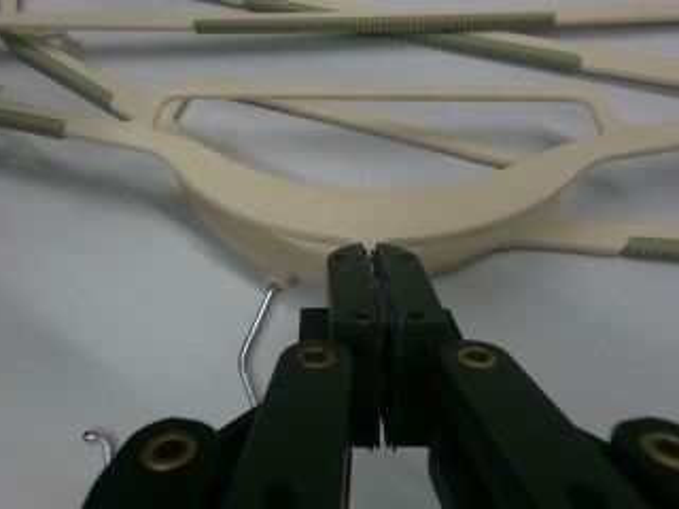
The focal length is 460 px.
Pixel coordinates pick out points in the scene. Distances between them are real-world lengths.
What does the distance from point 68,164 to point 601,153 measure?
18.8 centimetres

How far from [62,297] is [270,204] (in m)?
0.098

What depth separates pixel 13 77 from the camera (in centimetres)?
20.8

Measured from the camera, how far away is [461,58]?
0.622 feet

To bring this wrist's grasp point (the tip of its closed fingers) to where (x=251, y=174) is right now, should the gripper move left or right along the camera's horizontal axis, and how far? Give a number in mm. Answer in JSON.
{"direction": "left", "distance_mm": 28}

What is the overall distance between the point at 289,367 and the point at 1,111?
6.17 inches

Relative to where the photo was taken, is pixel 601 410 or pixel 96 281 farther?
pixel 96 281

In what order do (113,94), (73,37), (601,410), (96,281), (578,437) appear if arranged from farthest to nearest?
(73,37), (113,94), (96,281), (601,410), (578,437)

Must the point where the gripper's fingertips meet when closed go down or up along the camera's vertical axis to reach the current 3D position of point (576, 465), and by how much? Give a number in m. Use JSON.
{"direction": "down", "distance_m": 0.016}

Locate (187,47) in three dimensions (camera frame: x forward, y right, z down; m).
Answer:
(0.206, -0.069, -0.094)

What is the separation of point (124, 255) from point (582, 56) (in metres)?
0.189

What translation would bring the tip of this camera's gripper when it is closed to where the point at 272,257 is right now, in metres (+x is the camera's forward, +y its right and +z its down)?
(0.035, -0.028, -0.005)

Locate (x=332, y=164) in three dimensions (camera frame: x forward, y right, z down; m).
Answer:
(0.172, -0.003, -0.034)

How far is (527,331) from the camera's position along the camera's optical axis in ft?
0.458

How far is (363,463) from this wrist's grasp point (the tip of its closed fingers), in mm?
54

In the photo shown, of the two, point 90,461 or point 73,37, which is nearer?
point 90,461

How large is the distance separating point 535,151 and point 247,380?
127mm

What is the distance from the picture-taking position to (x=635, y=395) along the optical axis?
0.129 m

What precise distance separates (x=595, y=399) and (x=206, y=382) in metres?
0.113

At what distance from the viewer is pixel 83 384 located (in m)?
0.143

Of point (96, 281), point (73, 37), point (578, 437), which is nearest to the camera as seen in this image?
point (578, 437)

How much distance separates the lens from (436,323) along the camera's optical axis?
0.241 ft

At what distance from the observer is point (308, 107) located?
0.183 meters

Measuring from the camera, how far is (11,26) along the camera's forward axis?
0.212m

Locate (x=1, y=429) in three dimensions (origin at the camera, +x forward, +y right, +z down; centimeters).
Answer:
(13.9, -10.4, 5.4)

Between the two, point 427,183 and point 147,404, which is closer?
point 147,404

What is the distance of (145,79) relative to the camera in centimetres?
20.0
